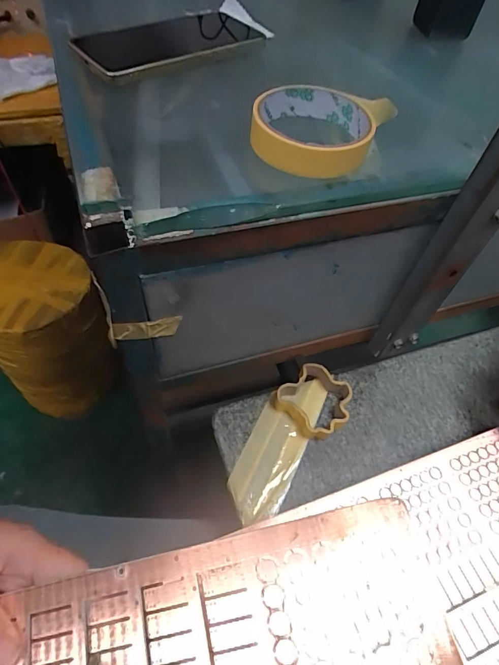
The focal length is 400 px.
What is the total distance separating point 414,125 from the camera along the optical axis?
0.49 meters

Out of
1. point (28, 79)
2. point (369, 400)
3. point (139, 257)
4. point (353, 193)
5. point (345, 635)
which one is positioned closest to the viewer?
point (345, 635)

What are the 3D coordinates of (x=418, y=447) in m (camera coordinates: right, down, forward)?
(0.177, 0.120, 0.419)

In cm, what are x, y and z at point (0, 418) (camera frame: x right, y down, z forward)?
(-57.5, 19.9, 92.6)

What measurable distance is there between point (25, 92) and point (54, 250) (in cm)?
26.0

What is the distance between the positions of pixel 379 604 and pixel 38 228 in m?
0.89

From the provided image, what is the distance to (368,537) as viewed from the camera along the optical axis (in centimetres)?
20.0

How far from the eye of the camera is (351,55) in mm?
492

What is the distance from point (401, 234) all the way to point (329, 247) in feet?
0.20

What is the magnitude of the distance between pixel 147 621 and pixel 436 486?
0.927ft

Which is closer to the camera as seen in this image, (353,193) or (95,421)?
(353,193)

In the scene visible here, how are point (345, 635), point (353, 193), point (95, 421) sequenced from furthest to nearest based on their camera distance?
1. point (95, 421)
2. point (353, 193)
3. point (345, 635)

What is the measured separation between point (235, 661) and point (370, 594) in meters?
0.07

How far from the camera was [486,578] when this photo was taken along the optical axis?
33.0 centimetres

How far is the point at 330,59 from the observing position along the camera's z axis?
48.6 cm

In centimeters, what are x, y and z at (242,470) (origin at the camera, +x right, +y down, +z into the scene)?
(-0.7, 13.6, 39.3)

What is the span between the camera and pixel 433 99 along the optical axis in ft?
1.53

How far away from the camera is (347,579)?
19.4 cm

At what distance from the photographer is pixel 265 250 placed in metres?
0.27

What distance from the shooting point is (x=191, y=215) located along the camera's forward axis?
0.791ft

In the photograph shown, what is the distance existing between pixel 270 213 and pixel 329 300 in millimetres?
126

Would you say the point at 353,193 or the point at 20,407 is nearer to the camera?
the point at 353,193

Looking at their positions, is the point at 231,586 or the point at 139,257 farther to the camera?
the point at 139,257
